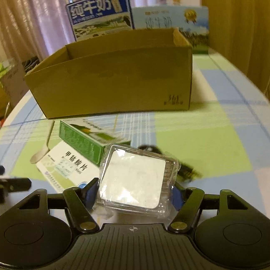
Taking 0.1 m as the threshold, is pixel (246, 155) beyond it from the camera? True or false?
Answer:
true
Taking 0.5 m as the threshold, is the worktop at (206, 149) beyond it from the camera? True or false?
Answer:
false
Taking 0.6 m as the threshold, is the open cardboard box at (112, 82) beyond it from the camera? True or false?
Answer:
false
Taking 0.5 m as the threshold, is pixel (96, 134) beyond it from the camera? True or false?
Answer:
false
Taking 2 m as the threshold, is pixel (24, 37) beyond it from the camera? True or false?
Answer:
false
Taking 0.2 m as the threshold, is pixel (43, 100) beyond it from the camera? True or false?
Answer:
true
